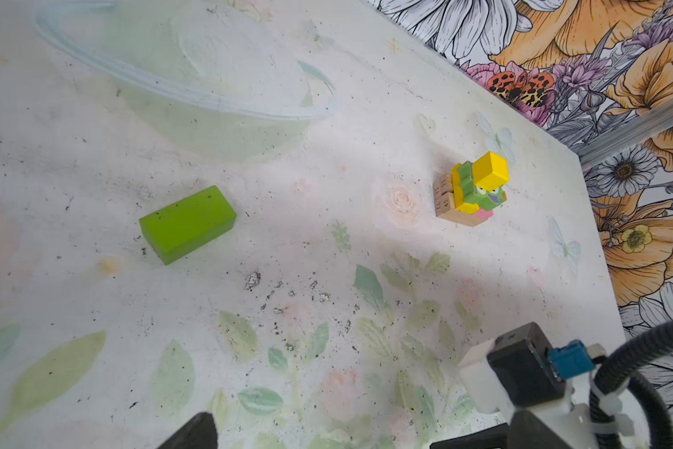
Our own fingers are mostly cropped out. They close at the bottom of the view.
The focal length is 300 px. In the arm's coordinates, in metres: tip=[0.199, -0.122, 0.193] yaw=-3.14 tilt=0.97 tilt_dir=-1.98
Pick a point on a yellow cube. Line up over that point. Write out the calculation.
Yellow cube: pixel (490, 170)
Where the gripper would land: (245, 408)
Error right in the picture ~ 0.230 m
Error up in the picture ~ 0.240 m
Picture right, in the arm's axes = (cos(yaw), sin(yaw)) = (cos(-3.14), sin(-3.14)) = (-1.000, -0.002)
Picture up, in the arm's axes = (-sin(yaw), cos(yaw)) = (0.002, -1.000)
Move = error right * picture right + error up * picture up = 0.230 * (-1.000, -0.002) + 0.240 * (0.002, -1.000) = (-0.230, -0.240) m
Goal = tip + move = (0.199, -0.122) + (-0.230, -0.240) = (-0.031, -0.362) m
Distance to move = sqrt((-0.230)**2 + (-0.240)**2) = 0.332 m
Lined up before moving (within 0.02 m)? 0.332 >= 0.02, so no
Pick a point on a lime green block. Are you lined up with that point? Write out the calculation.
Lime green block: pixel (198, 219)
Where the gripper would land: (245, 408)
Error right in the picture ~ -0.060 m
Error up in the picture ~ 0.128 m
Picture right, in the arm's axes = (cos(yaw), sin(yaw)) = (cos(-3.14), sin(-3.14)) = (-1.000, -0.002)
Picture up, in the arm's axes = (-sin(yaw), cos(yaw)) = (0.002, -1.000)
Move = error right * picture right + error up * picture up = -0.060 * (-1.000, -0.002) + 0.128 * (0.002, -1.000) = (0.060, -0.128) m
Goal = tip + move = (0.199, -0.122) + (0.060, -0.128) = (0.259, -0.250) m
Distance to move = sqrt(0.060**2 + (-0.128)**2) = 0.141 m
Lined up (within 0.02 m)? 0.141 >= 0.02, so no
